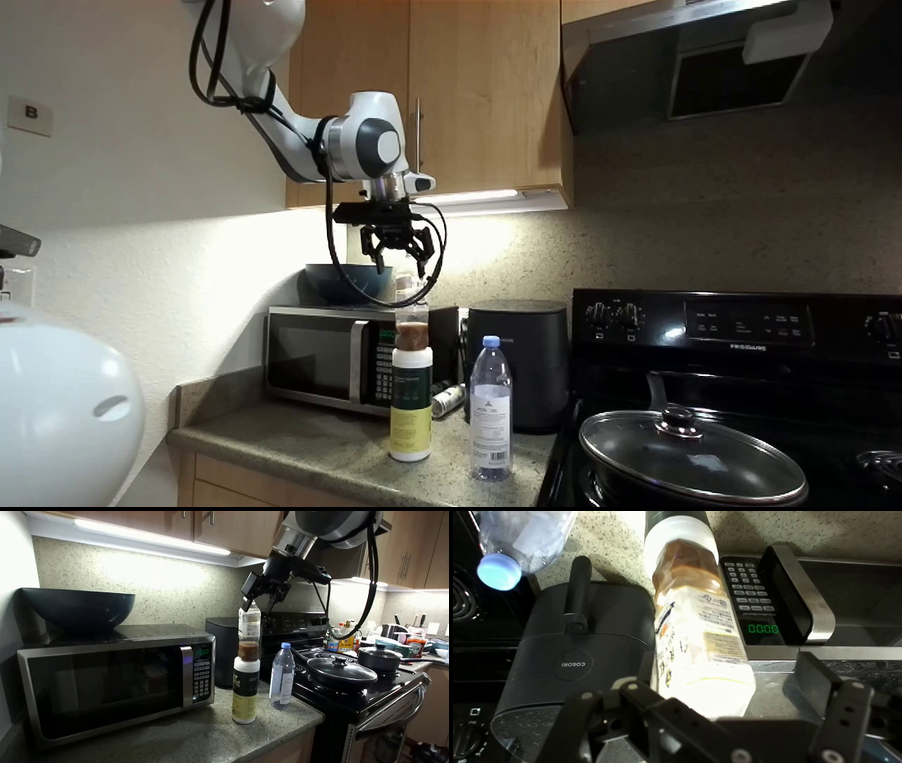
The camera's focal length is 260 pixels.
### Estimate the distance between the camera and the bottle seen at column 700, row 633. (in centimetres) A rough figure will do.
18

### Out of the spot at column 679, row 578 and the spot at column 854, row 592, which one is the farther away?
spot at column 854, row 592

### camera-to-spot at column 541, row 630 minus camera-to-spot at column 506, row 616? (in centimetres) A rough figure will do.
-9

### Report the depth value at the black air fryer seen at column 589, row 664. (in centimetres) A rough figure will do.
41

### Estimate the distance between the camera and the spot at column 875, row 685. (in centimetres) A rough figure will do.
41

